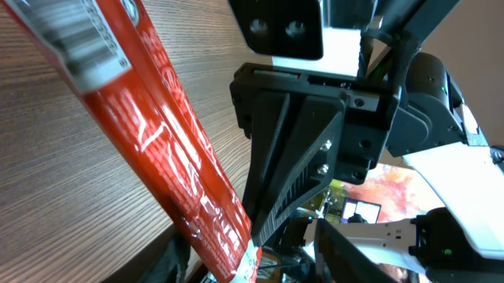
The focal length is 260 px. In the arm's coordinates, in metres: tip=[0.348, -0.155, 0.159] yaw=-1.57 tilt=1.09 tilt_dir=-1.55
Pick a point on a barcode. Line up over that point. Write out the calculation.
Barcode: at (67, 23)
Where the gripper would land: (236, 227)
Offset right in the picture ≈ -0.032 m
Offset up in the picture ≈ 0.071 m
Picture right, in the arm's axes = (cos(yaw), sin(yaw)) = (cos(-1.57), sin(-1.57)) = (0.001, -1.000)
Picture up, in the arm's axes = (-sin(yaw), cos(yaw)) = (1.000, 0.001)
Move = offset right * picture right + offset up * picture up = -0.032 * (0.001, -1.000) + 0.071 * (1.000, 0.001) = (0.071, 0.032) m
New position = tip + move = (0.348, -0.155) + (0.071, 0.032) = (0.419, -0.123) m
Distance to move = sqrt(0.071^2 + 0.032^2) = 0.078 m
Already lined up (within 0.02 m)? 0.078 >= 0.02, so no
